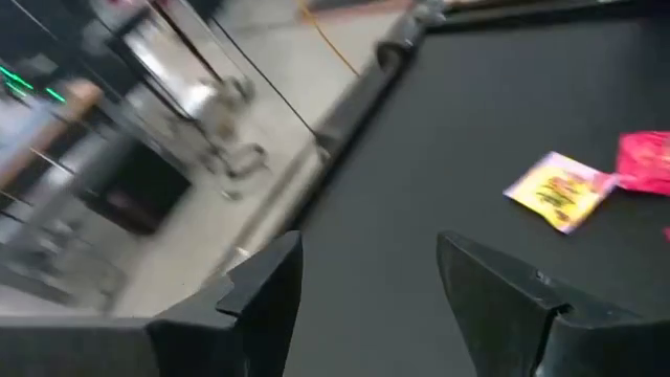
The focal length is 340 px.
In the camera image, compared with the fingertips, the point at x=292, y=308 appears lower.
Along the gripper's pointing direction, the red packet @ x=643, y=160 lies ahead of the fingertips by 24.4 cm.
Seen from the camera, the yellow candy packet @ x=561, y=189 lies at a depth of 37.0 cm.
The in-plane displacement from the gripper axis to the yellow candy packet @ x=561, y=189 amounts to 23.5 cm to the right and 6.8 cm down.
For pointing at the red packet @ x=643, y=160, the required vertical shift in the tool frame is down.
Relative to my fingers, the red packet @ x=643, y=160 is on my right.
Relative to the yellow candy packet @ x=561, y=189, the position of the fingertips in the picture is lower.
